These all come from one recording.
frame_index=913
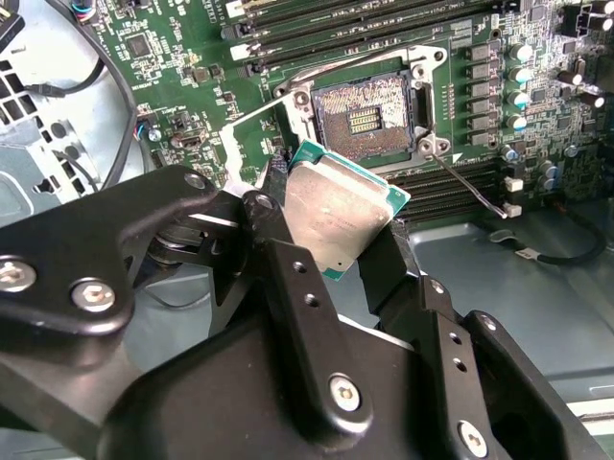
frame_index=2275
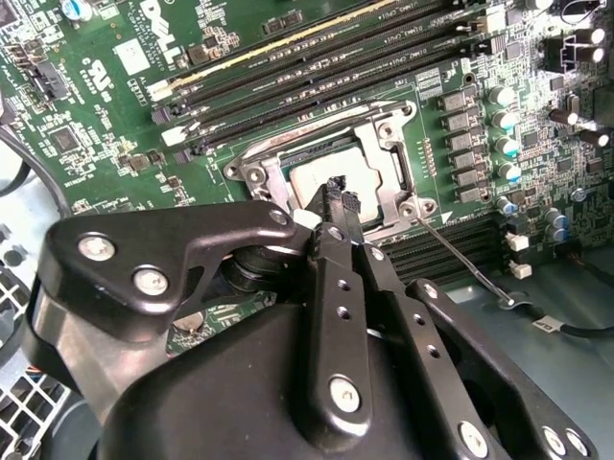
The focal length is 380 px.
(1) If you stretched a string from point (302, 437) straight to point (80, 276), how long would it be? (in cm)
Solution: My estimate is 4.7 cm.
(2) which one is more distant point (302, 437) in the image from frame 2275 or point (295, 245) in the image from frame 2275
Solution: Point (295, 245) in the image from frame 2275 lies farther out.
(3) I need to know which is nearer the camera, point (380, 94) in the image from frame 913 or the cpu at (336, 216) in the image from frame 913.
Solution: the cpu at (336, 216) in the image from frame 913
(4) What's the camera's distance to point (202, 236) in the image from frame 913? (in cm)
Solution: 11.0 cm from the camera.
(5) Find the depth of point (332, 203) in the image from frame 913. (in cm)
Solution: Close to 14.4 cm.
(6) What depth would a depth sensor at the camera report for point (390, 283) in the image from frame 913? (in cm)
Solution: Approximately 13.3 cm.
